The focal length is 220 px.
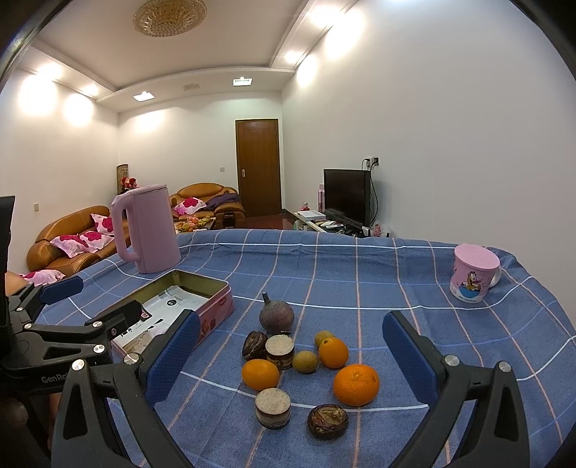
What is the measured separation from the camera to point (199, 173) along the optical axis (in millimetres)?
3921

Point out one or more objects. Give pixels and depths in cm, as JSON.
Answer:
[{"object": "largest", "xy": [355, 384], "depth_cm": 17.3}, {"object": "stem", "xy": [276, 316], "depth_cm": 27.7}, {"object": "bench", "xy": [360, 274], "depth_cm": 43.7}, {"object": "dark wrinkled fruit", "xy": [328, 421], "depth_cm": 14.6}]

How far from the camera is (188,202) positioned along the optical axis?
3341 mm

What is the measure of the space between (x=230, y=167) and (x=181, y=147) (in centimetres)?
111.4

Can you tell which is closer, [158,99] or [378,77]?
[378,77]

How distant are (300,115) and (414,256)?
3.380 meters

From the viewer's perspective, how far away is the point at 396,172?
1.399m

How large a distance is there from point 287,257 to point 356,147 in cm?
173.9

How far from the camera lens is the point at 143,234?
0.453m

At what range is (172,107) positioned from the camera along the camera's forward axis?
10.942ft

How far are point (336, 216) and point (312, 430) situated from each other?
2.027m

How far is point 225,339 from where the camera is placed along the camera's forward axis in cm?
27.9

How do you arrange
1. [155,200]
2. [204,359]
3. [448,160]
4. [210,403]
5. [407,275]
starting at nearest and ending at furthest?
[210,403] → [204,359] → [407,275] → [155,200] → [448,160]

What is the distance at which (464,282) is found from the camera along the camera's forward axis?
1.001 feet

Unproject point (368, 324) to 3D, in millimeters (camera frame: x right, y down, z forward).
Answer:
(114, 112, 296)

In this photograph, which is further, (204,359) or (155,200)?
(155,200)

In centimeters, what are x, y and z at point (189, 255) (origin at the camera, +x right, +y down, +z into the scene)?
(-27.9, 2.0, 56.9)

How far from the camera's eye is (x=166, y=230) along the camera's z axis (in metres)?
0.500
